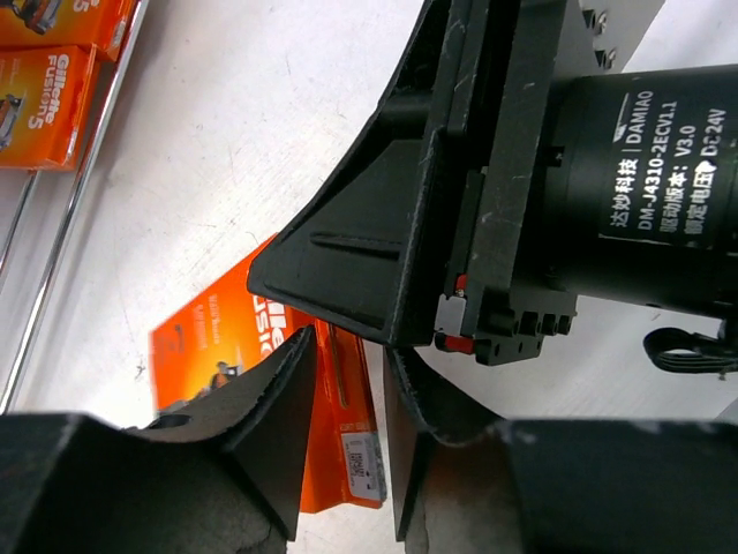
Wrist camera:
How far is the point at x=204, y=357 from where the picture was taken (mm)? Return JSON.
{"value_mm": 218}
How far is the point at x=529, y=398 from where the picture was taken (mm)? Return JSON.
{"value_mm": 270}
How far is the point at x=461, y=80 from where the picture was taken (mm)? Return JSON.
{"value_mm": 106}
How far is the point at x=186, y=392 from where the picture was taken (mm)? Return JSON.
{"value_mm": 225}
How far is the point at x=251, y=337 from where the picture was taken (mm)? Return JSON.
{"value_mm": 192}
How far is the point at x=465, y=343 from where the picture was taken (mm)? Return JSON.
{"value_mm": 111}
How far away from the viewer does the point at x=595, y=182 sit (mm)? Return JSON.
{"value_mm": 96}
Distance, the point at x=461, y=80 to the point at x=465, y=343 (mm)? Return JSON.
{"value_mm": 62}
